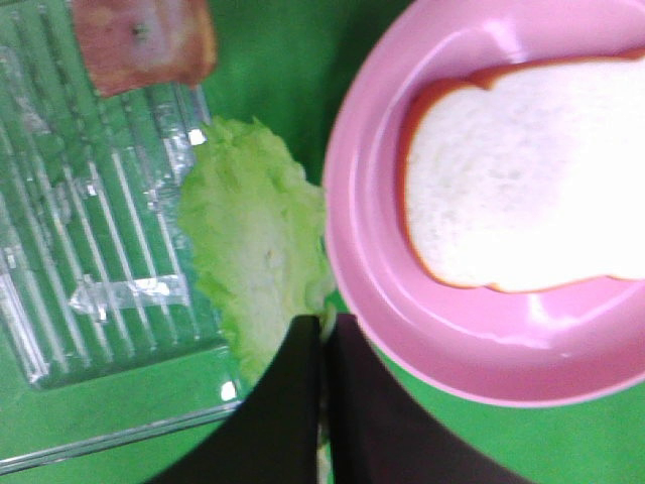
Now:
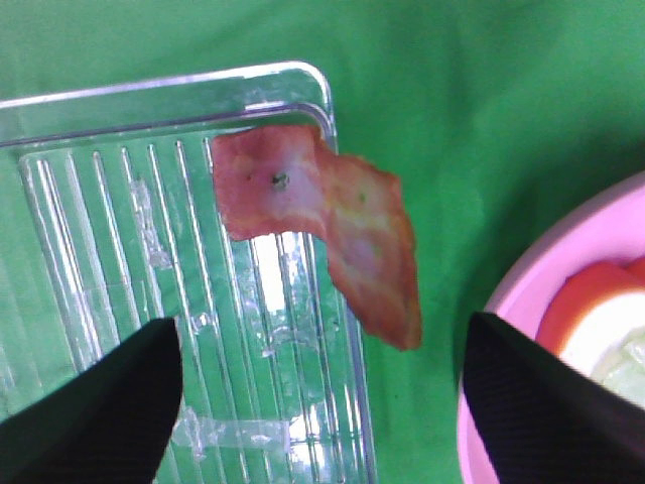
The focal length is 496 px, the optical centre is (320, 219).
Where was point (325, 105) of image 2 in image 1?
out of view
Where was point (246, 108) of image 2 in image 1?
out of view
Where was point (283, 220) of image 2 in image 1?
[150, 71]
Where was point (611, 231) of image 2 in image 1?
[434, 51]
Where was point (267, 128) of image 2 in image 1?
out of view
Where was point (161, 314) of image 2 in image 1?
[46, 182]
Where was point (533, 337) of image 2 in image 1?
[387, 162]
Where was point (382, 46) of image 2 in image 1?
out of view
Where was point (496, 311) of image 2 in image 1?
[338, 121]
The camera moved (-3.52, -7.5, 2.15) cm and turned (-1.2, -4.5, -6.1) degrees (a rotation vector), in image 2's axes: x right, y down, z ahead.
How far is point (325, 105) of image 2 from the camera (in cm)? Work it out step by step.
Match in image 1: out of view, so can't triangulate
Depth ≈ 18.9 cm
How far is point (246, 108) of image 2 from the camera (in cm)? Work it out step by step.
Match in image 1: out of view, so can't triangulate
Depth ≈ 19.0 cm
